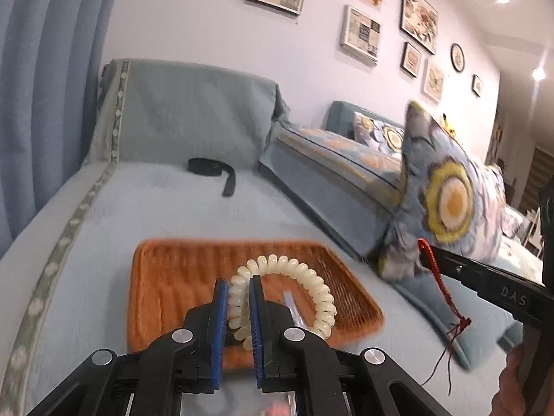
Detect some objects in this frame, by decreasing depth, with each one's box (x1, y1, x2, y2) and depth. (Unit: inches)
framed picture: [423, 59, 444, 103], 55.1 in
framed picture: [401, 42, 422, 77], 50.7 in
floral throw pillow: [353, 112, 404, 159], 46.7 in
framed picture: [340, 5, 381, 63], 44.8 in
black strap: [187, 158, 236, 197], 38.4 in
floral throw pillow: [379, 102, 506, 281], 15.6 in
orange wicker basket: [127, 239, 384, 370], 13.7 in

